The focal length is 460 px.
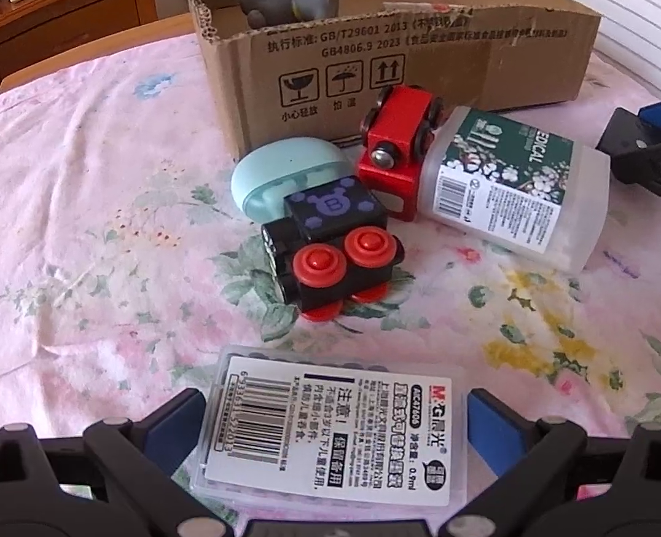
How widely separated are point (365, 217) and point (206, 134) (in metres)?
0.14

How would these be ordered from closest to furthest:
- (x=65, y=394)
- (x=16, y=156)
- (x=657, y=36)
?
1. (x=65, y=394)
2. (x=16, y=156)
3. (x=657, y=36)

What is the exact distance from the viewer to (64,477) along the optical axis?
80 millimetres

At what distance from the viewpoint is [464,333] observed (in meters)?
0.18

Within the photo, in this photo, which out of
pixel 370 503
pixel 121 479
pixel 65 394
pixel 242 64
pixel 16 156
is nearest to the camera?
pixel 121 479

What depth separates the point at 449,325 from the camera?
18.2 centimetres

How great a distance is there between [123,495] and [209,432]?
79 millimetres

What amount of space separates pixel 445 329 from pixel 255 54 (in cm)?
14.6

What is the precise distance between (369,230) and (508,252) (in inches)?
2.98

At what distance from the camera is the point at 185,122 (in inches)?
10.71

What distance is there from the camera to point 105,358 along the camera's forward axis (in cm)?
17.1

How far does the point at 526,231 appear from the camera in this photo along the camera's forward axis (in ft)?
0.61

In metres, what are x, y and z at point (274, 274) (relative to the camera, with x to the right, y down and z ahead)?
(-0.022, 0.002, 0.178)

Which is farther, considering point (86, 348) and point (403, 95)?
point (403, 95)

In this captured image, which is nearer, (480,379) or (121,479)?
(121,479)

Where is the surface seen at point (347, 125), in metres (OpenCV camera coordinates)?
(0.009, -0.078, 0.241)

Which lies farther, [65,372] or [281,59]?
[281,59]

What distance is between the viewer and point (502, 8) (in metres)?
0.21

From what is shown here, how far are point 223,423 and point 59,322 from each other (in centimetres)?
9.8

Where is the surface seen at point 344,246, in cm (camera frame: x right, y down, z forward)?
(0.5, -0.8, 17.2)

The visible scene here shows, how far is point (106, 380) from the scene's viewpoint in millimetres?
165

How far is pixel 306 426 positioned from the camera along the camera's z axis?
0.14m

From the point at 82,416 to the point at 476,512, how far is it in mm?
154
